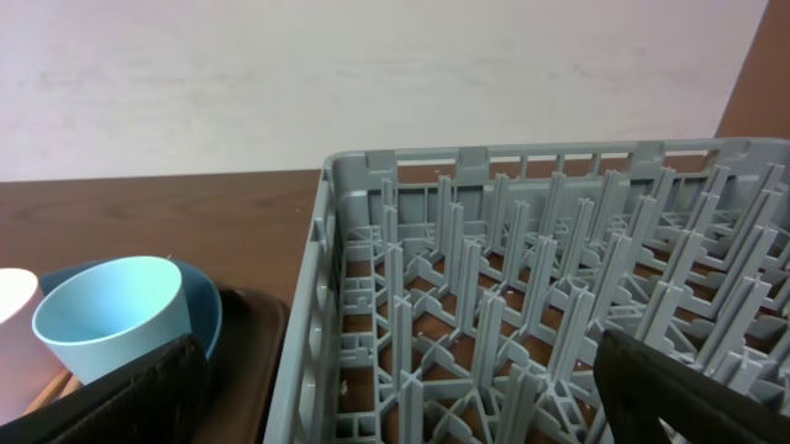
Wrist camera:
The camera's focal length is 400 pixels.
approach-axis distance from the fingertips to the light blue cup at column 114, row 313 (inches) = 6
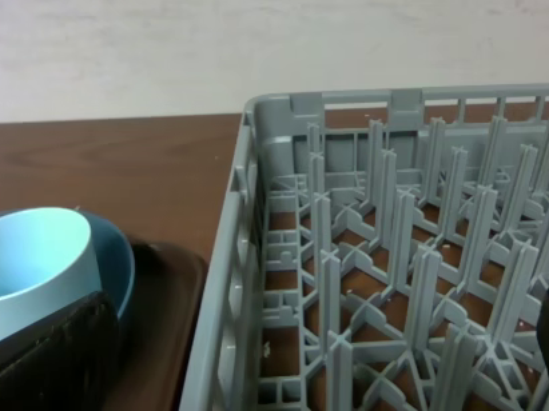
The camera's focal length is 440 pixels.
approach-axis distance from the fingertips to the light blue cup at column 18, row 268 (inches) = 6
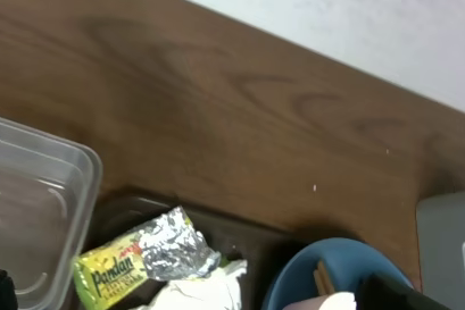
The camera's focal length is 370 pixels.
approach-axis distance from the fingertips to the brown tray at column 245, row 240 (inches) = 10
